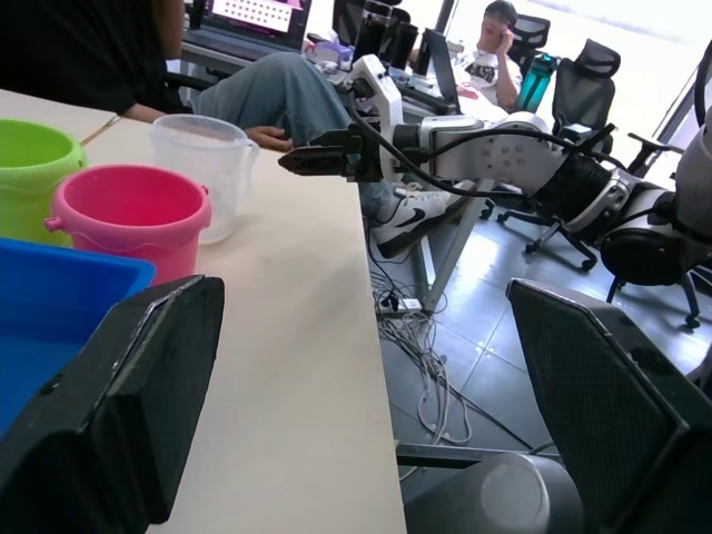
> I want to know how far point (451, 406) is from the camera. (Unit: cm) No need to be exact.
approx. 123cm
> Camera-wise, point (108, 56) or point (76, 366), which is closer?
point (76, 366)
> Straight-line distance, point (108, 56) to point (76, 366)? (Unit: cm) No need to be exact.
approx. 103cm
> what's the real distance point (283, 77) to point (632, 214)
(Unit: cm) No need to be exact.
approx. 76cm
